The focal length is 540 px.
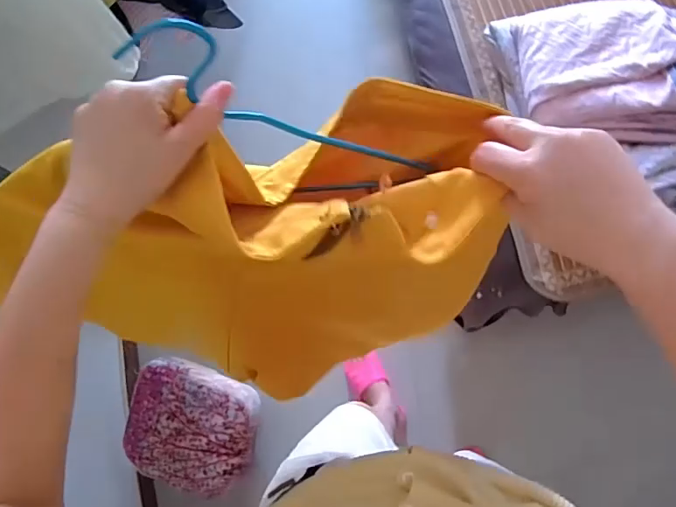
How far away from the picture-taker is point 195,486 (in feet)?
3.697

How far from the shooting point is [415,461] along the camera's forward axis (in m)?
0.432

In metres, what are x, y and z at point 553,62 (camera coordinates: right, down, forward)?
(0.330, -0.299, 0.752)

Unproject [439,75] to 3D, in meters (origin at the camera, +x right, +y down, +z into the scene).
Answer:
(0.189, -0.340, 0.977)

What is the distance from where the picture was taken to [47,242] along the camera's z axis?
0.974ft

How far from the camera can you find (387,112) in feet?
1.423

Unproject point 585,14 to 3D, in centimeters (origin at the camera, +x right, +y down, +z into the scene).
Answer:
(41.2, -40.9, 77.7)

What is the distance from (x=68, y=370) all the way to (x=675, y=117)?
822 mm

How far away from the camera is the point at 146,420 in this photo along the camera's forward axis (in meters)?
1.175

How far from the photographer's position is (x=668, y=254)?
26.3cm

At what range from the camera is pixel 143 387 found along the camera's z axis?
121.4 cm

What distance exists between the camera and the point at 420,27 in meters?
1.019

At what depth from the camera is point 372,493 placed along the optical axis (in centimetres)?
40.6
